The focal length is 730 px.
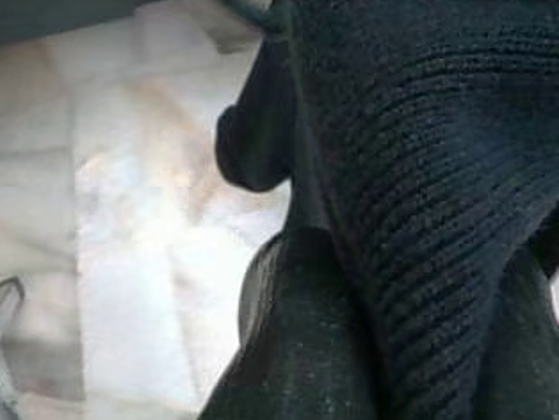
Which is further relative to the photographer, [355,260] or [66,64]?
[66,64]

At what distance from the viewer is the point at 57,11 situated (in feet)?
2.612

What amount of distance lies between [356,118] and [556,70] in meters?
0.021

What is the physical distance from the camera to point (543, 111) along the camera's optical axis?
2.75 inches

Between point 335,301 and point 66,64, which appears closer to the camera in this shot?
point 335,301

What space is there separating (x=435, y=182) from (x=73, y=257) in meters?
0.881

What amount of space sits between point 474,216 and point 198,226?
88.2cm

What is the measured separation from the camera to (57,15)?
0.800 metres

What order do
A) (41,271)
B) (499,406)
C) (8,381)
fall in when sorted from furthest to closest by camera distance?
(41,271), (8,381), (499,406)

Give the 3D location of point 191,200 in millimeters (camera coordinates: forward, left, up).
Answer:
(958, 113, 12)

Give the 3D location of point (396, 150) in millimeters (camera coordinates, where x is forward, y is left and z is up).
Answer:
(64, -10, 5)

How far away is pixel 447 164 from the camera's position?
6.3 cm

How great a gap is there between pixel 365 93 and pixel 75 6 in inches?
31.13

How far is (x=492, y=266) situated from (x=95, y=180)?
3.081 ft

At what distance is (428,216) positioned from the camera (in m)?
0.061

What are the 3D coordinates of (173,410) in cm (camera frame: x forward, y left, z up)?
(80.6, 11.5, -22.0)

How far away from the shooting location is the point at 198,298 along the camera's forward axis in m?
0.882

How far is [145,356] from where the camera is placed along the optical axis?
0.838 m

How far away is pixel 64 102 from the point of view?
103.4 centimetres

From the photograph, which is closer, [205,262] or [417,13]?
[417,13]

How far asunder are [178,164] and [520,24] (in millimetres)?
930

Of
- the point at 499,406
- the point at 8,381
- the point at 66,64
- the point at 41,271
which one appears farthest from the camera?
the point at 66,64

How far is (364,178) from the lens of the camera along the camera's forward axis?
2.54 inches
